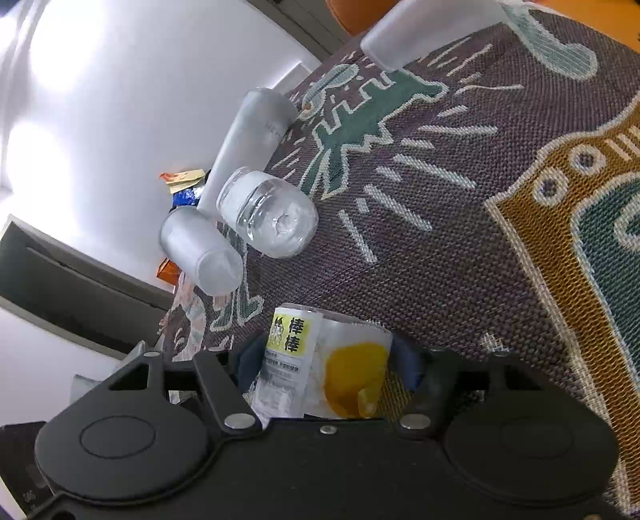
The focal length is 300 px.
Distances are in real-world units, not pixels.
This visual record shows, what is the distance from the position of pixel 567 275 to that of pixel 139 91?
2.033 metres

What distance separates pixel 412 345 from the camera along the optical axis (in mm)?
110

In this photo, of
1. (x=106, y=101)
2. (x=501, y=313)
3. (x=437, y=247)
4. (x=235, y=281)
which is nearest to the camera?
(x=501, y=313)

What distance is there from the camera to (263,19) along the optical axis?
3.798 feet

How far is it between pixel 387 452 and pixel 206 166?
82.44 inches

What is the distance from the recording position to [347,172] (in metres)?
0.252

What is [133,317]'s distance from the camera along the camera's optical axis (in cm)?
257.7

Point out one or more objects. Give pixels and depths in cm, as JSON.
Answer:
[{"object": "yellow label", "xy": [292, 335], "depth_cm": 11.5}, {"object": "woven patterned cloth", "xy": [459, 248], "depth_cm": 15.0}]

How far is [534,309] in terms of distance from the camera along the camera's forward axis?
109 mm

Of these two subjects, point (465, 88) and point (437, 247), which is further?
point (465, 88)

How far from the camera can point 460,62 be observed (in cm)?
20.2

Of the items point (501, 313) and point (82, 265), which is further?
point (82, 265)

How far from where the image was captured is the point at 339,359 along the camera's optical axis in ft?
0.357

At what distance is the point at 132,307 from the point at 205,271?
9.504 feet

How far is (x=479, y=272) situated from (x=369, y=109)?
0.209m

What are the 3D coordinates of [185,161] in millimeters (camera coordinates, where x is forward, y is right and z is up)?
(1770, -965, 703)

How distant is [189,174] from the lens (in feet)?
5.785

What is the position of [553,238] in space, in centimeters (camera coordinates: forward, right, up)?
(11.2, 10.7, 1.3)
